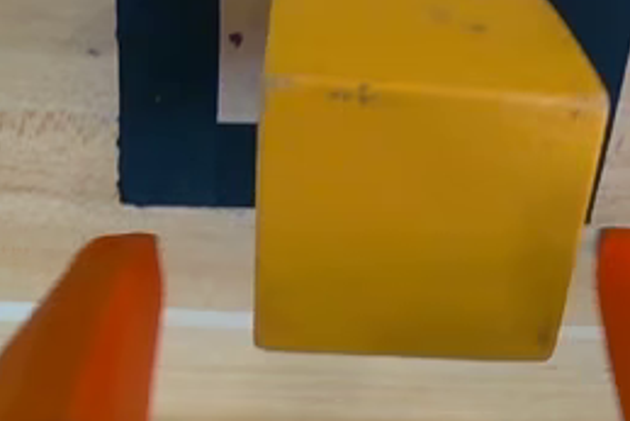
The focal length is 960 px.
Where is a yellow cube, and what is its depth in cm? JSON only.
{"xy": [431, 115], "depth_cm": 11.0}
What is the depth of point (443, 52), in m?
0.12
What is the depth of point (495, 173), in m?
0.11
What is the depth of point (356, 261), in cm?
11.9
